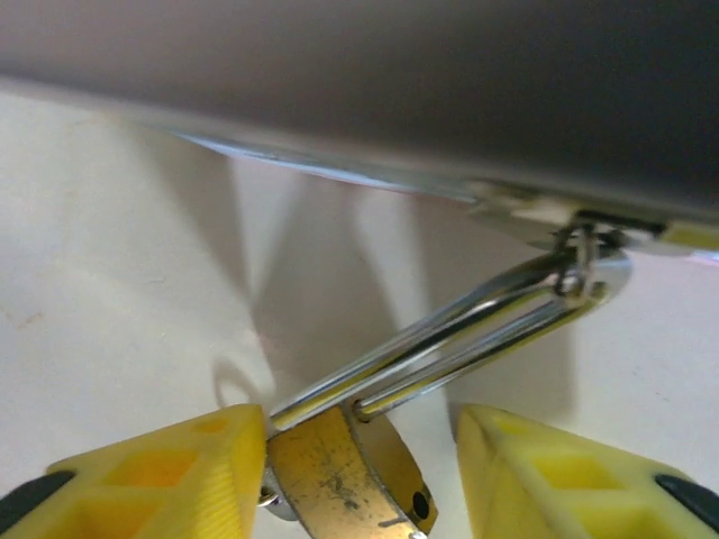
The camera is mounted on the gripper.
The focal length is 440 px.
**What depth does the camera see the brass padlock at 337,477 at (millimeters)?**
85 mm, roughly.

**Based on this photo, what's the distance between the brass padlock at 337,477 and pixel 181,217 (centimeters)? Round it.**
About 7 cm.

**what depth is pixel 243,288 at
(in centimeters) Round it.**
Close to 11 cm.

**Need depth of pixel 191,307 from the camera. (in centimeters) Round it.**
Roughly 11 cm.

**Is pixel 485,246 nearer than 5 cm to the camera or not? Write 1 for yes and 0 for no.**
0

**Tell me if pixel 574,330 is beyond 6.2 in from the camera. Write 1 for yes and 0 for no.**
0

